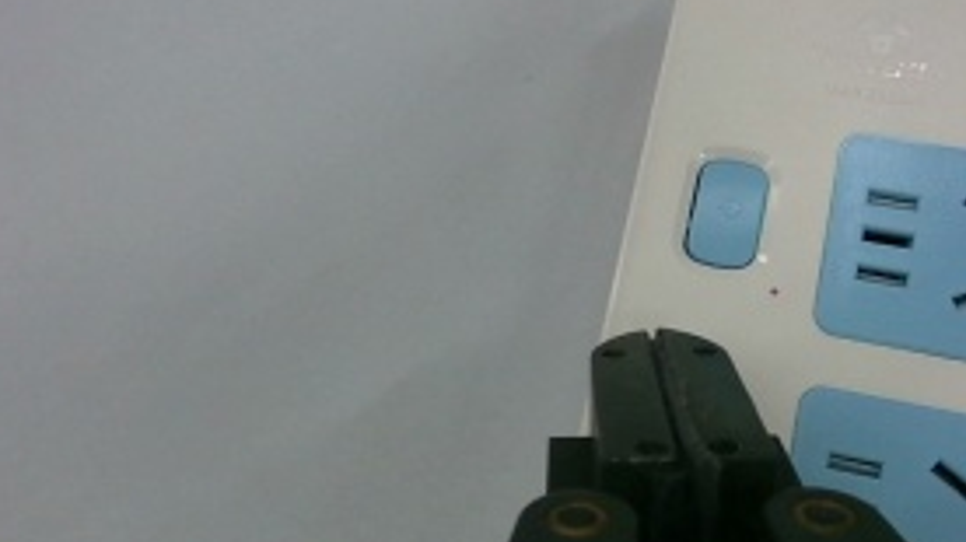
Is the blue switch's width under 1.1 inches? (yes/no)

Yes

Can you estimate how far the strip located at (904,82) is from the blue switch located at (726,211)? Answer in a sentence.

The distance is about 1.5 inches.

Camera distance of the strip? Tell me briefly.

4.9 inches or so.

